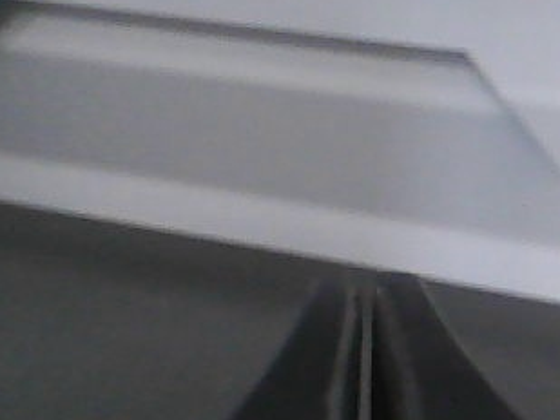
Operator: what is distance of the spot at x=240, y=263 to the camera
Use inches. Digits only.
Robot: 36.2
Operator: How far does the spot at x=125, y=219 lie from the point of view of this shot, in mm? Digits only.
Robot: 1024
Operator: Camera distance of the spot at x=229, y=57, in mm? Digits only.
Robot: 930
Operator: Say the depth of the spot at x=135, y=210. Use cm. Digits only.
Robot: 101.7
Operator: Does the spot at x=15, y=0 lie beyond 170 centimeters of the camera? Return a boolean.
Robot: False
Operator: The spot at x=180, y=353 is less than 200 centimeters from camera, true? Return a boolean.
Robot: True
